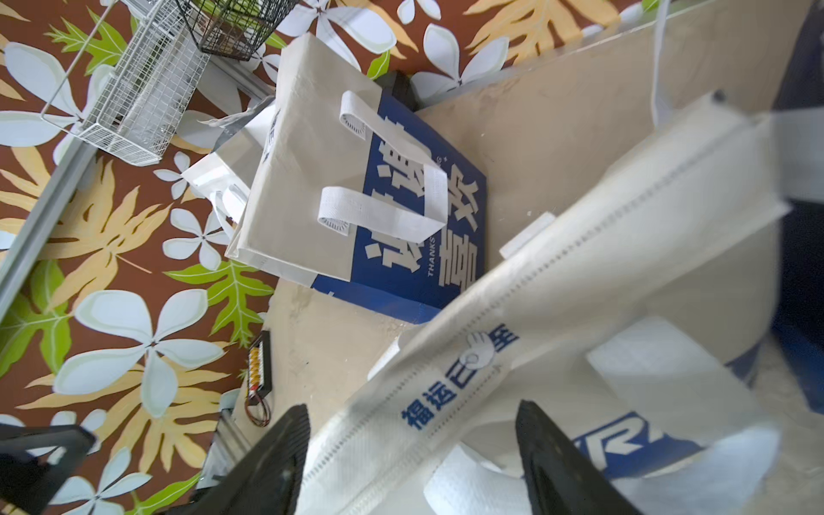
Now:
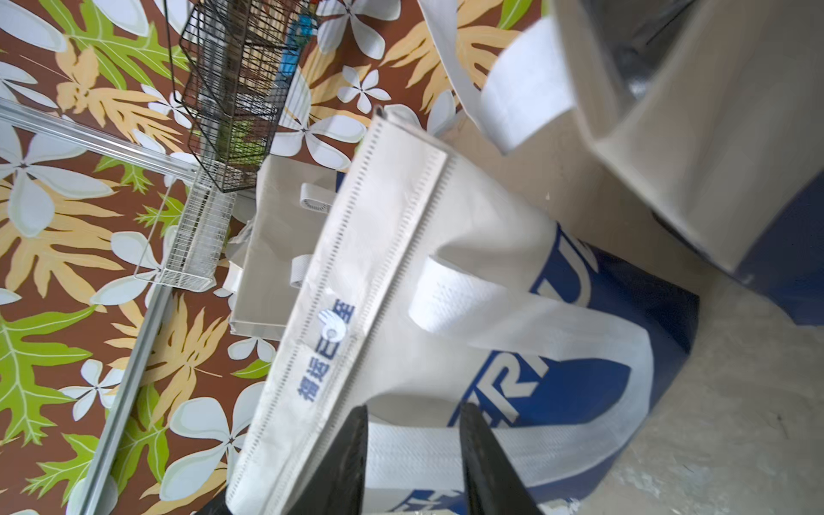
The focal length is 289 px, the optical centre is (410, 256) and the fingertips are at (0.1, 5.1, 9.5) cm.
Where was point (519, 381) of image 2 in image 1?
[627, 442]
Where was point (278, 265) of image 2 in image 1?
[305, 189]
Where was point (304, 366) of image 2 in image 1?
[422, 389]
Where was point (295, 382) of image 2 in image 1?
[402, 403]
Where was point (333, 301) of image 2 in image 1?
[496, 325]
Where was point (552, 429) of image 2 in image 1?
[622, 481]
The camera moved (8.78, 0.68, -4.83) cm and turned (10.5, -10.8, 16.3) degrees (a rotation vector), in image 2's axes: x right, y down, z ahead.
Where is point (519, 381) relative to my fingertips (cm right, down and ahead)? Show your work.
Same point in image 1: (627, 442)
Lens distortion: small
Without the rotation = (627, 442) rotated by (-10.5, 10.8, -16.3) degrees = (848, 474)
Disparity in x = 848 - 519 = 329 px
Pixels from centre = 848 - 410 = 438 px
Depth = (focal length · move right - pixels from centre · move ahead) / disparity = (289 · 8.78 - 438 · (-4.83)) / 329 = (2537.42 - (-2115.54)) / 329 = 4652.96 / 329 = 14.1 cm
Right of the camera ≈ 5.4 cm
Down from the camera ≈ 5.7 cm
Offset = (right, down, depth) - fingertips = (5.4, 5.7, 14.1) - (0.1, 5.1, 9.5) = (5.3, 0.6, 4.6) cm
Is that point where the fingertips would close? no
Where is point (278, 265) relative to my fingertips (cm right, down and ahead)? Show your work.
Same point in image 1: (305, 189)
Lens distortion: small
Without the rotation = (305, 189) rotated by (-10.5, 10.8, -16.3) degrees = (358, 267)
Disparity in x = 358 - 278 = 80 px
Pixels from centre = 358 - 410 = -52 px
Depth = (focal length · move right - pixels from centre · move ahead) / disparity = (289 · 8.78 - (-52) · (-4.83)) / 80 = (2537.42 - 251.16) / 80 = 2286.26 / 80 = 28.6 cm
Right of the camera = (x - centre x) · depth / focal length = (278 - 410) · 28.6 / 289 = -13.1 cm
Down from the camera = (y - centre y) · depth / focal length = (265 - 256) · 28.6 / 289 = 0.9 cm
Offset = (right, down, depth) - fingertips = (-13.1, 0.9, 28.6) - (0.1, 5.1, 9.5) = (-13.2, -4.2, 19.1) cm
Is that point where the fingertips would close? no
